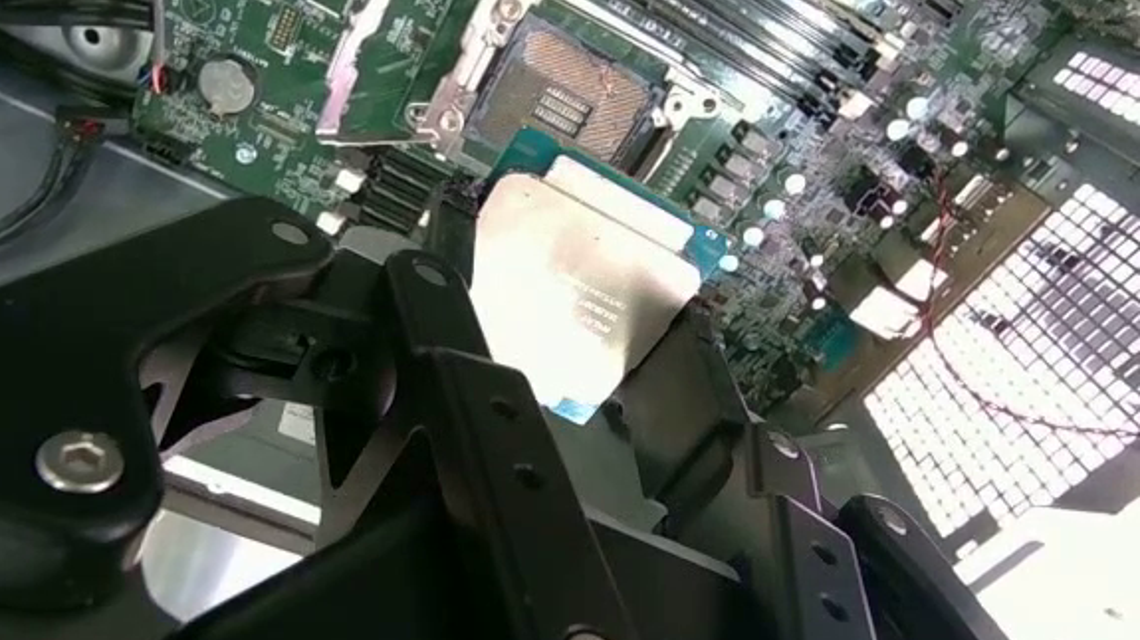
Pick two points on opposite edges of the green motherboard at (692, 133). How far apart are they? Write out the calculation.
True size ≈ 32.9 cm
Endpoints: (141, 133), (1002, 133)
Apparent size = 1002 - 141 = 861 px
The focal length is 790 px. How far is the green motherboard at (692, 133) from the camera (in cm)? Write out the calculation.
Distance from the camera = focal length · true size / apparent size = 790 · 32.9 / 861 = 30.2 cm
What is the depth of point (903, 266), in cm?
30.5
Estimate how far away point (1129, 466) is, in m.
0.216
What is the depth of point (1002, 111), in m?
0.291
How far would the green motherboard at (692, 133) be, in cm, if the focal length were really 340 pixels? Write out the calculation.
Distance from the camera = focal length · true size / apparent size = 340 · 32.9 / 861 = 13.0 cm
